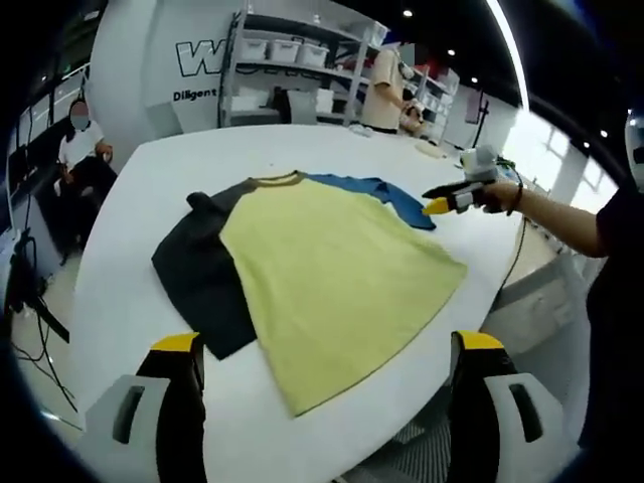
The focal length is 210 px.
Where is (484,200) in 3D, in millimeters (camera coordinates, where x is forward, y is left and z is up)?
(329, -308, 80)

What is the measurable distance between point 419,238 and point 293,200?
0.257m

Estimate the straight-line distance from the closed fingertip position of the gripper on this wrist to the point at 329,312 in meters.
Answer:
0.120

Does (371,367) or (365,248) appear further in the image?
(365,248)

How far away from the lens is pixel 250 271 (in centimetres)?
25.6

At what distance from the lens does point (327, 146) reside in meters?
0.797

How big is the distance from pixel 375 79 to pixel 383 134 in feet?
1.442

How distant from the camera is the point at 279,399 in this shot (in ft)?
0.506

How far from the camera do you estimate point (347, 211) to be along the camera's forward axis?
16.49 inches

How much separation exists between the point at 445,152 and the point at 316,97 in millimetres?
1606

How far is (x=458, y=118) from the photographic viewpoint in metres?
3.461

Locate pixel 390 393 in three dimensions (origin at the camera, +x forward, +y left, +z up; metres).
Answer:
(0.172, -0.066, -0.157)

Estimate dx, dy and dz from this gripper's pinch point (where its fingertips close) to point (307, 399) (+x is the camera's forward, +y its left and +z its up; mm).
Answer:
(33, 15, -96)

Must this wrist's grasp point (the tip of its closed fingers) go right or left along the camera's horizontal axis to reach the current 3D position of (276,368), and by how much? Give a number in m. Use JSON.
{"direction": "left", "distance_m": 0.046}

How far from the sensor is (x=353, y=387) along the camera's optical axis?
0.575 feet

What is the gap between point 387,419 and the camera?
0.489ft

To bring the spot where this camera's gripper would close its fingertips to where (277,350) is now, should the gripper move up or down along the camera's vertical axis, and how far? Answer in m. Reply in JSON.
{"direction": "down", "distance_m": 0.059}

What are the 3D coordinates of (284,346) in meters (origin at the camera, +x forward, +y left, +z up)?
(0.197, 0.043, -0.107)

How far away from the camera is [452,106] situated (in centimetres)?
347.8

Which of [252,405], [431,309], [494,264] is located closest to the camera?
[252,405]

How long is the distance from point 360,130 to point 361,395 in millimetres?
1309

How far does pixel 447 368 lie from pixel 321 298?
0.609 ft

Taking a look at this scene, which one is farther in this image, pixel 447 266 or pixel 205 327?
pixel 447 266

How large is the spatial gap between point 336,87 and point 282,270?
133.01 inches

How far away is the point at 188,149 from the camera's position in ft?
1.935

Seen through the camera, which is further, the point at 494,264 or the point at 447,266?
the point at 494,264

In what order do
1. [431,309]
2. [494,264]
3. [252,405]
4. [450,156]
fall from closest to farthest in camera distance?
[252,405] < [431,309] < [494,264] < [450,156]
